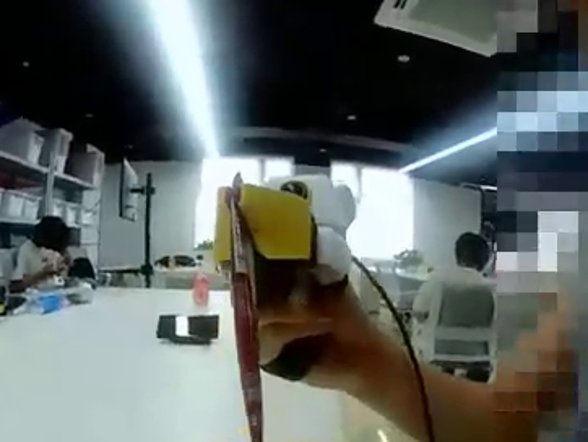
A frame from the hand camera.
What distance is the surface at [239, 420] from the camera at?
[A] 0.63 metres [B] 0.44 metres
B
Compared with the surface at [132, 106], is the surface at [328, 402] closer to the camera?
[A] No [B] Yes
B
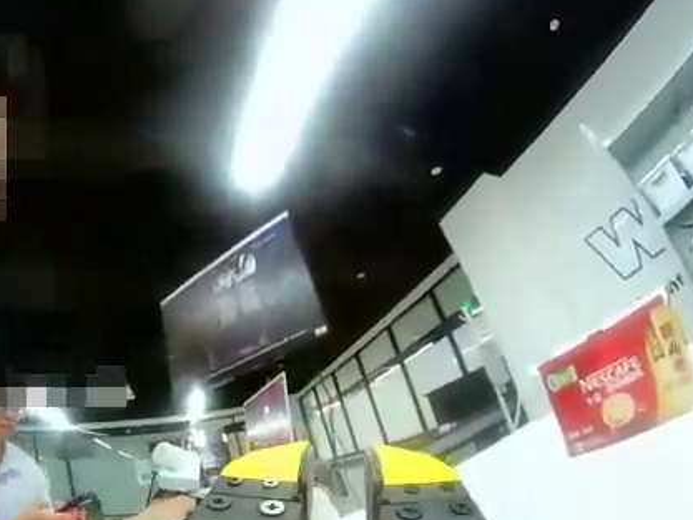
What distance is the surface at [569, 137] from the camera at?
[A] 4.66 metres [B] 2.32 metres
B
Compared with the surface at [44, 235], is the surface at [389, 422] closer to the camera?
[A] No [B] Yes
A
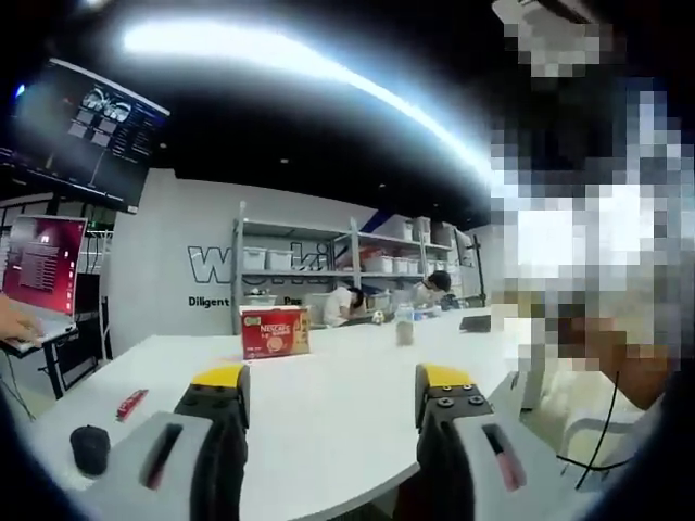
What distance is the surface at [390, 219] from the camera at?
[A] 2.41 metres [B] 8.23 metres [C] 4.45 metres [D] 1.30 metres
C
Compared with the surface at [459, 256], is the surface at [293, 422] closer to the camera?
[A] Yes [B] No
A
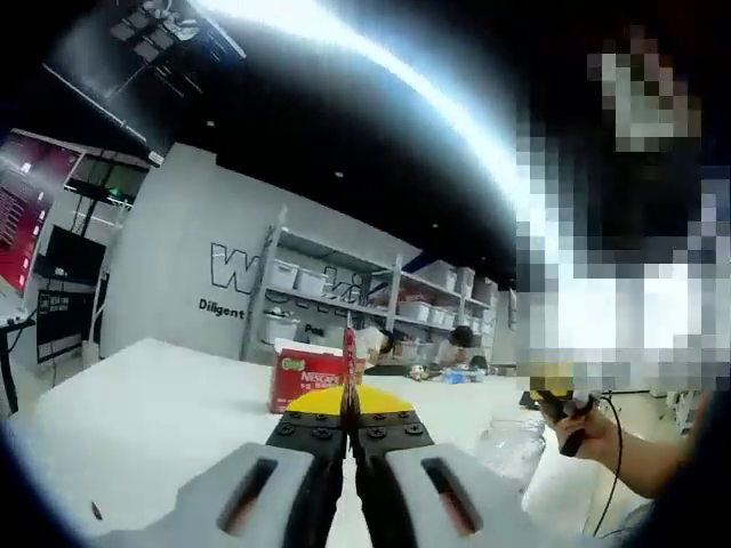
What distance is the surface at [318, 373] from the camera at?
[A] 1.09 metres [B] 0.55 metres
B
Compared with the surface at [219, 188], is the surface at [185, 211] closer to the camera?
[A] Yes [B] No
A
